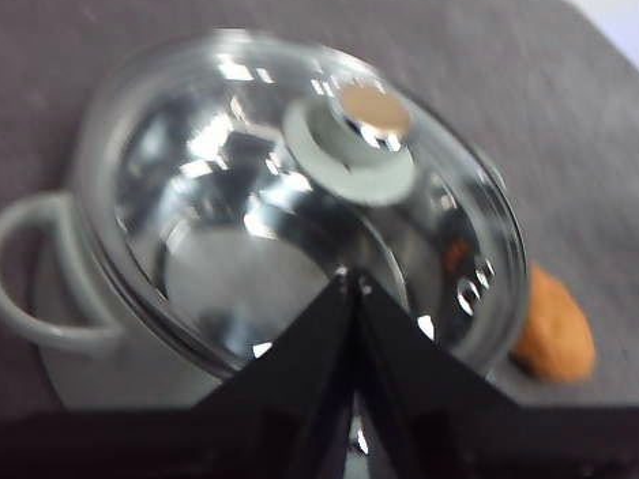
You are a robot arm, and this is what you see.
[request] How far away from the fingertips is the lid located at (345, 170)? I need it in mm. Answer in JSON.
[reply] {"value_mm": 159}
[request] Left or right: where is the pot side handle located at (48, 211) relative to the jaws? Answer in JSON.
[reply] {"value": "left"}
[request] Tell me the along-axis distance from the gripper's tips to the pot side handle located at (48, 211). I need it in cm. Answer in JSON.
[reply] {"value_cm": 12.9}
